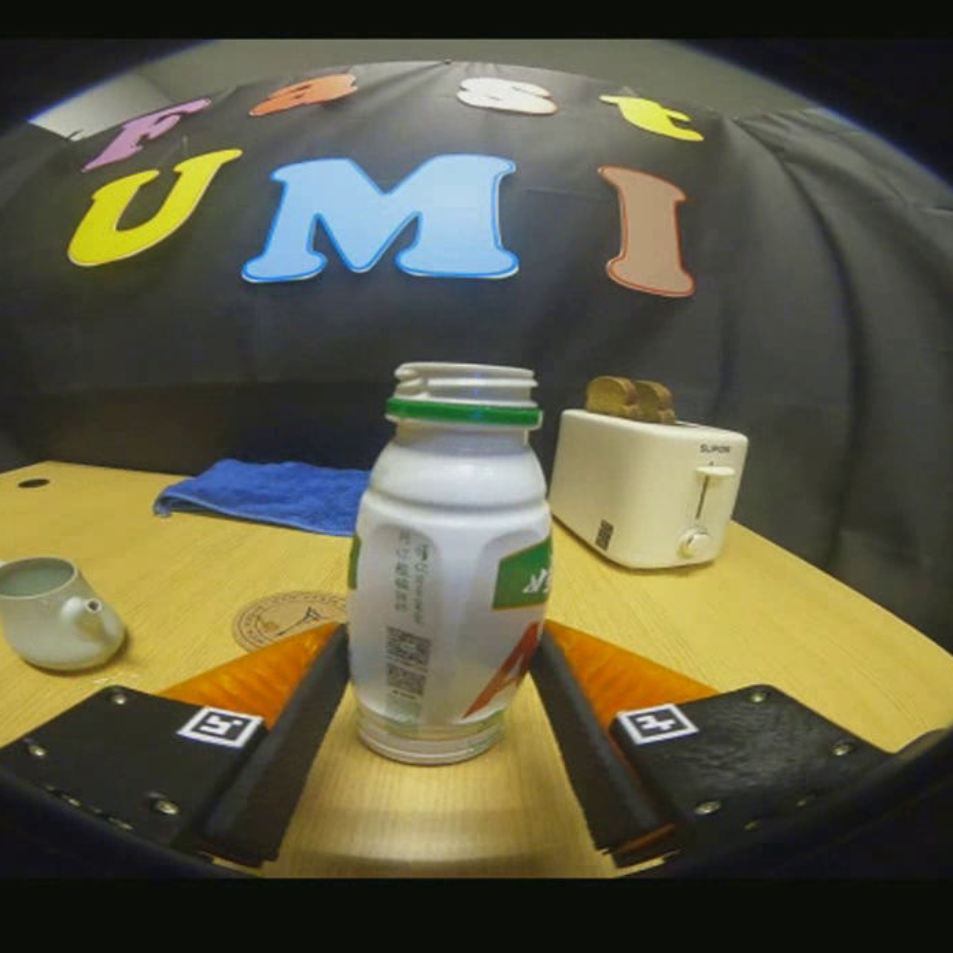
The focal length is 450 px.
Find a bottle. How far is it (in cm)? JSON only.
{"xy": [449, 553], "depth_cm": 10.3}
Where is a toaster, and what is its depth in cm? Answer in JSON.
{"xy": [680, 477], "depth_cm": 32.5}
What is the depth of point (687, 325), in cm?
49.1
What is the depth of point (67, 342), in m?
0.535
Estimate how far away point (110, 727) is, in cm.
6.2
